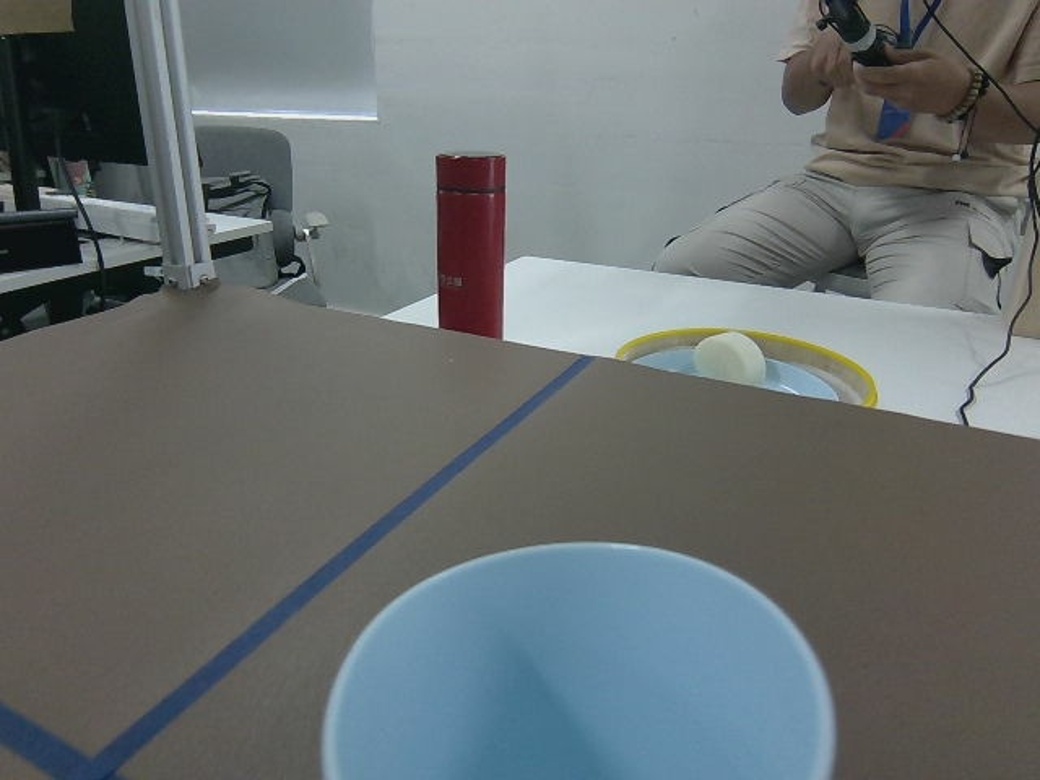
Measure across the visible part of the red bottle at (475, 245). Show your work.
True size ≈ 6.0 cm
Edge pixels: (437, 245), (502, 245)
Apparent size = 502 - 437 = 65 px
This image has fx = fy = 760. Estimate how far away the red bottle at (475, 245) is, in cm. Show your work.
Depth = focal length · true size / apparent size = 760 · 6.0 / 65 = 70.2 cm
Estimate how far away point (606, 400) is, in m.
0.48
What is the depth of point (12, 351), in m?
0.54
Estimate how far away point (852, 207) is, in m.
1.35
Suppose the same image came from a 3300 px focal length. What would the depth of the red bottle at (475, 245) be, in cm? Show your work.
Depth = focal length · true size / apparent size = 3300 · 6.0 / 65 = 304.6 cm
